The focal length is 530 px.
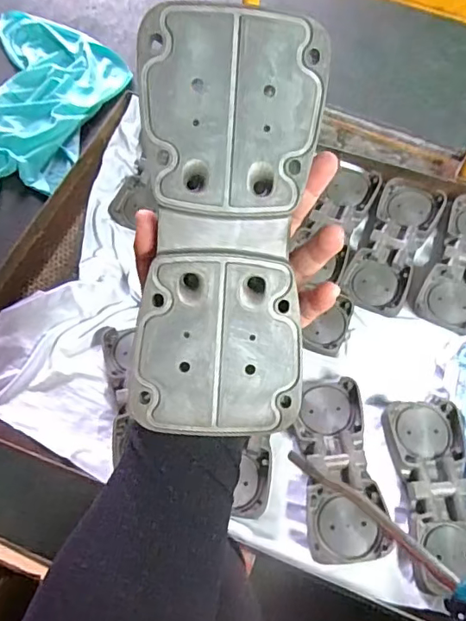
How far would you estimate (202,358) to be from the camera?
0.997 ft

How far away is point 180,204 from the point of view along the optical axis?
291 mm

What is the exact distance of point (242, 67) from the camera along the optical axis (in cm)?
27.9

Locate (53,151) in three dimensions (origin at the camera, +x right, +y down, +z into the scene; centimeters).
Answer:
(-40.0, -35.4, 118.2)

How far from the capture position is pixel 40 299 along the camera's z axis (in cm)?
85.6

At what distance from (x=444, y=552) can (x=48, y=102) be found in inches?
47.04

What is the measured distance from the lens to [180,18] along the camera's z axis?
27.5cm

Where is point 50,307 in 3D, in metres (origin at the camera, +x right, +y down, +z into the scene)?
(-0.295, -0.005, 0.856)

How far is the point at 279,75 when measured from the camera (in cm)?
28.1

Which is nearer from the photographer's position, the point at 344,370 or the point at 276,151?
the point at 276,151

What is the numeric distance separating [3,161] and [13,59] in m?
0.35

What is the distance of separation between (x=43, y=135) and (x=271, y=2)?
1.987 feet

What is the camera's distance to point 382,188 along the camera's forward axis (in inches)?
35.54

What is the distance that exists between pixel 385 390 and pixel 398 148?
0.46 meters

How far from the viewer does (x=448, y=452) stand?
2.308ft

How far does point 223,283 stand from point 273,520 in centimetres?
47.1

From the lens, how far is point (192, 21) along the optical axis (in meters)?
0.28

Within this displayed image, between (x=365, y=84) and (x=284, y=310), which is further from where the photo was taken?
(x=365, y=84)

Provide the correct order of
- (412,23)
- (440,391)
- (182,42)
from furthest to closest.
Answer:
(412,23), (440,391), (182,42)

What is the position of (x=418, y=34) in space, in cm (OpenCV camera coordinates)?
(42.5, -62.9, 120.3)

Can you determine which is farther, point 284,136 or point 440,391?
point 440,391

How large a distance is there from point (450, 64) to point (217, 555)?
4.075ft

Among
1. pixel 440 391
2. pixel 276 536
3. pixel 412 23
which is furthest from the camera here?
pixel 412 23
